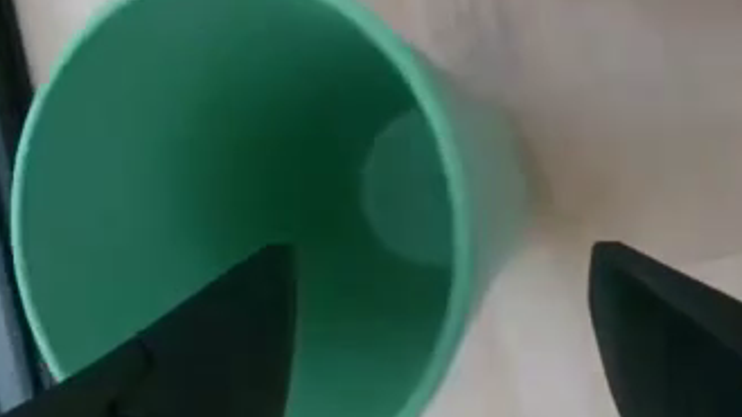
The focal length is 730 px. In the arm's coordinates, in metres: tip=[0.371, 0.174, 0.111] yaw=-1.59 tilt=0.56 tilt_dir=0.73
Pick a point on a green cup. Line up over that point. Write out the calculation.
Green cup: at (246, 125)
Going straight down, the gripper lands at: (569, 239)
Offset right in the image ≈ -0.062 m
Offset up in the image ≈ 0.030 m
Image right, in the arm's axes = (cos(yaw), sin(yaw)) = (cos(-1.59), sin(-1.59)) = (-0.019, -1.000)
Image up, in the arm's axes = (-sin(yaw), cos(yaw)) = (1.000, -0.019)
Move = offset right × image right + offset up × image up = -0.062 × (-0.019, -1.000) + 0.030 × (1.000, -0.019) = (0.031, 0.061) m
New position = tip + move = (0.371, 0.174) + (0.031, 0.061) = (0.402, 0.235) m
Distance to move = √(0.031² + 0.061²) = 0.068 m
Lined up already (within 0.02 m)? 0.068 ≥ 0.02, so no
